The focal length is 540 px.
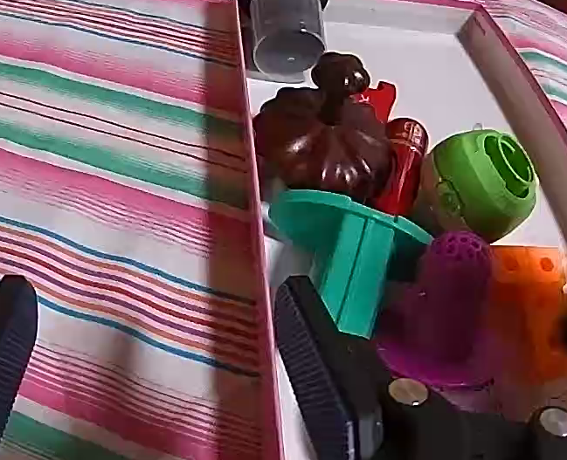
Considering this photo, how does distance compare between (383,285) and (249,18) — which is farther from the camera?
(249,18)

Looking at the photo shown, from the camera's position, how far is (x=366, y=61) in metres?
0.327

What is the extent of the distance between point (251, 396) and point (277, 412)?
30 mm

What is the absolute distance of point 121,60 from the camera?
0.955ft

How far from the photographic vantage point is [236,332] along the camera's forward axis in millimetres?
207

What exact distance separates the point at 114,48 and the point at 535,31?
14.02 inches

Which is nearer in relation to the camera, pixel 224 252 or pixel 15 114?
pixel 224 252

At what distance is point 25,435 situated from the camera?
164 millimetres

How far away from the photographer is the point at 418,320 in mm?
188

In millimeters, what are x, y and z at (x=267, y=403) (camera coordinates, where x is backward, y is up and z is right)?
(-177, -59, -3)

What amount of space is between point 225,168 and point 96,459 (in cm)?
14.8

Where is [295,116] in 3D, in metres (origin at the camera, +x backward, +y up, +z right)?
(-0.230, 0.049, 0.006)

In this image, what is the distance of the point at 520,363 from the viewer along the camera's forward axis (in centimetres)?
21.4

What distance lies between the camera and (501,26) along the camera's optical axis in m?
0.416

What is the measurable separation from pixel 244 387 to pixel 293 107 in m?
0.120

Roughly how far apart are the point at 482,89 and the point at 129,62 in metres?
0.229

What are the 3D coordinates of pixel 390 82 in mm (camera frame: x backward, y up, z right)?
(-319, 87, 68)

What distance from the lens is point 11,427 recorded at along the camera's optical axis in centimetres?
16.4

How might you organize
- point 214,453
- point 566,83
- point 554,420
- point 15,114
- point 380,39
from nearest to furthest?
point 554,420 → point 214,453 → point 15,114 → point 380,39 → point 566,83

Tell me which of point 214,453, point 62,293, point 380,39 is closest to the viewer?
point 214,453

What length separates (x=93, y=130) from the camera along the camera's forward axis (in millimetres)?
255

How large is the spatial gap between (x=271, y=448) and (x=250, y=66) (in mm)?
209

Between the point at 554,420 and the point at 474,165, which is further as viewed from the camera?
the point at 474,165
